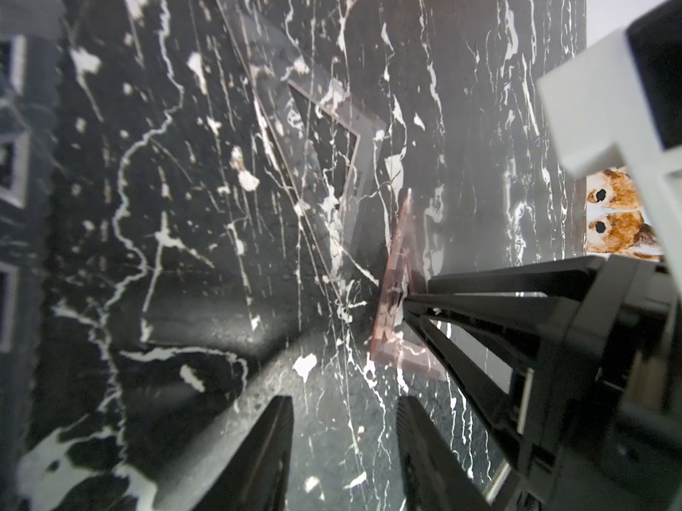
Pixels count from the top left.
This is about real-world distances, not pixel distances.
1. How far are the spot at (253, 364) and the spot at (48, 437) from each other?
~0.053 m
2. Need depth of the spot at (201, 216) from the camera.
~0.093 m
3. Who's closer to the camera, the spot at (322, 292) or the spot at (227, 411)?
the spot at (227, 411)
